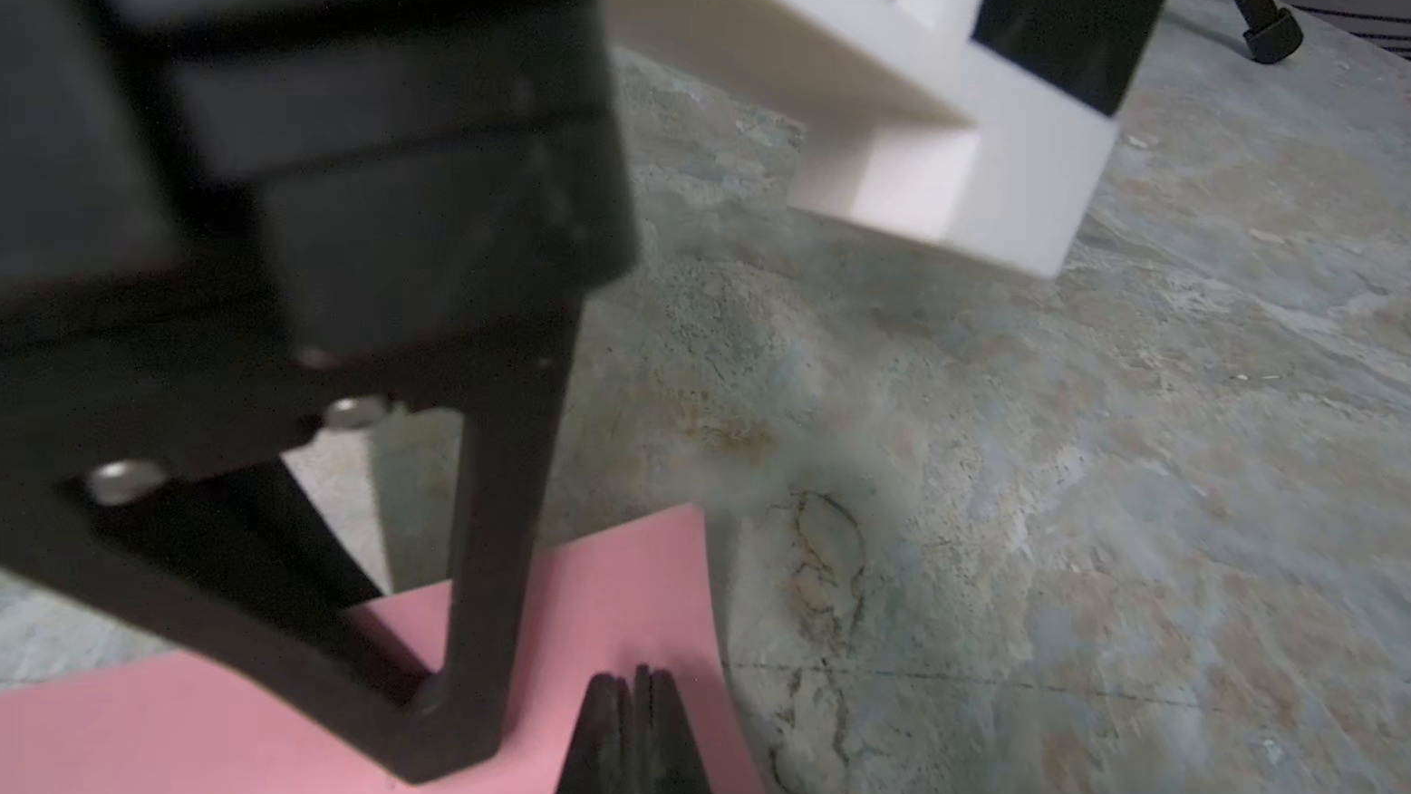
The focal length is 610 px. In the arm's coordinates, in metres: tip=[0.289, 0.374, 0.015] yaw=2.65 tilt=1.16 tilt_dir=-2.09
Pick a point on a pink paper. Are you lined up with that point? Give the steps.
Pink paper: at (159, 777)
Where the gripper would land, going straight down: (620, 735)
Offset right in the image ~ -0.071 m
Offset up in the image ~ -0.007 m
Image right, in the arm's axes = (cos(yaw), sin(yaw)) = (cos(2.65), sin(2.65)) = (-0.882, 0.472)
Image up, in the arm's axes = (-sin(yaw), cos(yaw)) = (-0.472, -0.882)
Move = offset right * image right + offset up * image up = -0.071 * (-0.882, 0.472) + (-0.007) * (-0.472, -0.882) = (0.066, -0.027) m
New position = tip + move = (0.289, 0.374) + (0.066, -0.027) = (0.355, 0.347) m
Length of the move = sqrt(0.066**2 + (-0.027)**2) = 0.071 m
Lined up (within 0.02 m)? 0.071 >= 0.02, so no
